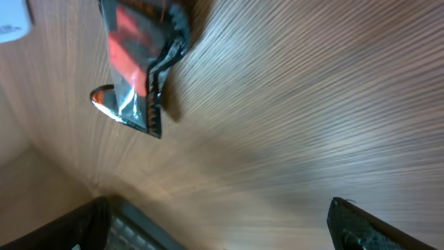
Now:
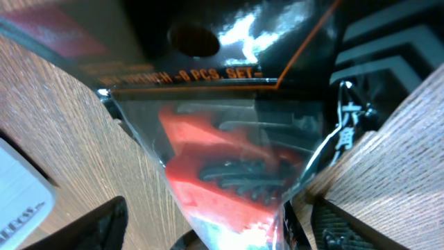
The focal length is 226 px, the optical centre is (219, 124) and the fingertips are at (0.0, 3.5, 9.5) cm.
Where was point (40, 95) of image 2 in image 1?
out of view
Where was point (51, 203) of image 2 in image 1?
[24, 32]
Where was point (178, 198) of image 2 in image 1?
[109, 51]
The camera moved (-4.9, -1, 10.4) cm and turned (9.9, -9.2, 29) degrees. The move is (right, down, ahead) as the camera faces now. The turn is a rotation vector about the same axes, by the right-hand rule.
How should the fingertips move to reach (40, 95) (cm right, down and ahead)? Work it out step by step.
In image 1: out of view, so can't triangulate
Depth by eye: about 9.4 cm
Right of the camera: about -7.6 cm
Down from the camera: about -1.2 cm
Offset = (right, down, depth) - fingertips = (-7.6, -1.2, 9.4) - (0.0, 3.5, 9.5) = (-7.6, -4.7, -0.1) cm
Would closing now pinch that exact spot? no
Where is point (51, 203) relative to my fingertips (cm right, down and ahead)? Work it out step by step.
In image 1: (24, 32)
Lens distortion: small
With the camera's turn undone = (24, 32) rotated by (-9.9, 9.2, -29) degrees = (74, 163)
Disparity in y = 163 - 203 = -40 px
Pixels from centre = 163 - 124 = 39 px
Depth = (focal length * move down - pixels from centre * move ahead) / disparity = (226 * (-1) - 39 * 10.4) / (-40) = (-226 - 405.6) / (-40) = -631.6 / (-40) = 15.8 cm
Right of the camera: about -11.9 cm
Down from the camera: about 5.6 cm
Offset = (right, down, depth) - fingertips = (-11.9, 5.6, 15.8) - (0.0, 3.5, 9.5) = (-11.9, 2.1, 6.3) cm
Would closing now pinch that exact spot? no
